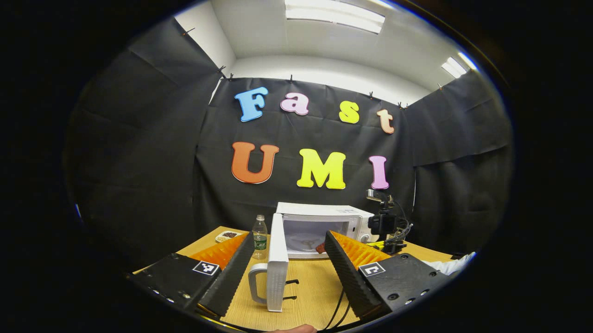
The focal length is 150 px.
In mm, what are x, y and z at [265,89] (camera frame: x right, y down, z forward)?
(-247, -779, 1083)

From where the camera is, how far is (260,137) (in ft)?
3.323

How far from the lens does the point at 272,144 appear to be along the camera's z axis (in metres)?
1.021

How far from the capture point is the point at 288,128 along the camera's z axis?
1.065 meters

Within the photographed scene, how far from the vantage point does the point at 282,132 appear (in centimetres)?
105.4

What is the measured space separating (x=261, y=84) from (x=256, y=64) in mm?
478

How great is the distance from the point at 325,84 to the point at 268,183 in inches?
45.45

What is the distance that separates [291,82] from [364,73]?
0.975 meters

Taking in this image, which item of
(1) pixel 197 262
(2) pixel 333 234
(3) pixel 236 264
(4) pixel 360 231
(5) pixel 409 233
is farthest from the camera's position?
(5) pixel 409 233

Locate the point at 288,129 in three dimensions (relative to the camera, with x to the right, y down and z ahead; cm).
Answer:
(-4.6, -33.9, 106.5)

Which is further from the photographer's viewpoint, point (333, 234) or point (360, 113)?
point (360, 113)

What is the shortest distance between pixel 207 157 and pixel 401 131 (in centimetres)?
171.1

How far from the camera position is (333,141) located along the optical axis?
108.9 centimetres

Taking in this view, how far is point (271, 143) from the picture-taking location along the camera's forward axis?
1.021 meters

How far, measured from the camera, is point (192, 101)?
0.720m

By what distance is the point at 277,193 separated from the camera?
95.8cm

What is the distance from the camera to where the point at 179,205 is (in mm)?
669

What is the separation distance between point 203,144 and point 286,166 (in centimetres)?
61.1

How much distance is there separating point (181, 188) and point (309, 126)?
3.372 feet

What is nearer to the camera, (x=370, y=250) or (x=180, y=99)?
(x=370, y=250)

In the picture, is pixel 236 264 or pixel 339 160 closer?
pixel 236 264

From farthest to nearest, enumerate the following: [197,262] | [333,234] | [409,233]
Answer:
[409,233]
[333,234]
[197,262]

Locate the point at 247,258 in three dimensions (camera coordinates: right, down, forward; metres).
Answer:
(-0.044, 0.094, 0.110)
